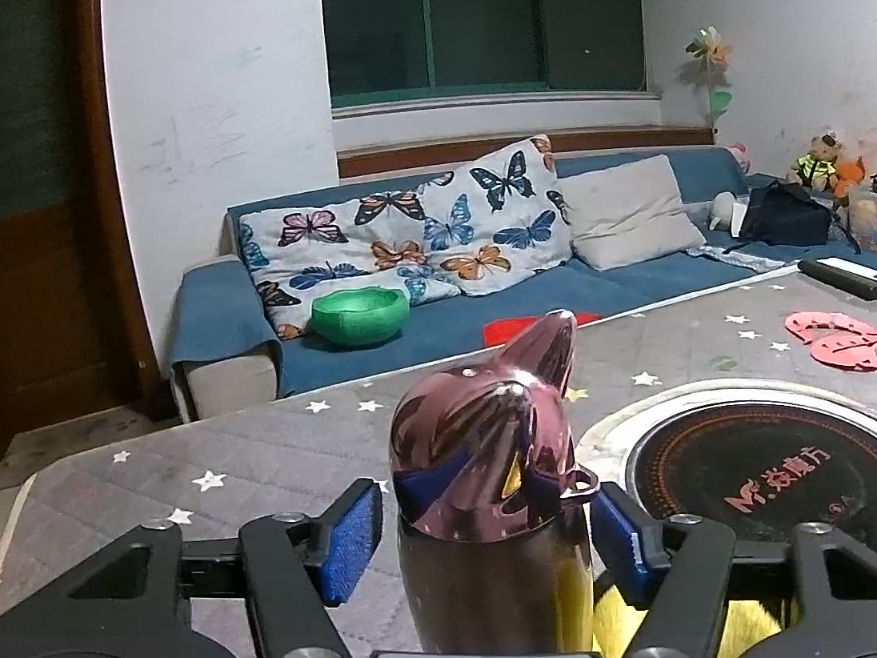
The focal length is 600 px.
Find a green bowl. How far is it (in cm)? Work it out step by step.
Location: (358, 317)
Edges: (307, 323), (410, 314)
Span in the image = sqrt((410 - 307)^2 + (323 - 314)^2) = 103 px
True span ≈ 26.5 cm
Distance from the camera = focal length * true span / span in the image = 600 * 26.5 / 103 = 154.4 cm
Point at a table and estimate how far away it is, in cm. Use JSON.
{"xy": [165, 465], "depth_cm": 45.9}
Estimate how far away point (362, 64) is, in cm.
243.9
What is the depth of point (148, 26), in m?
1.483
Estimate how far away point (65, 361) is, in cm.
186.1
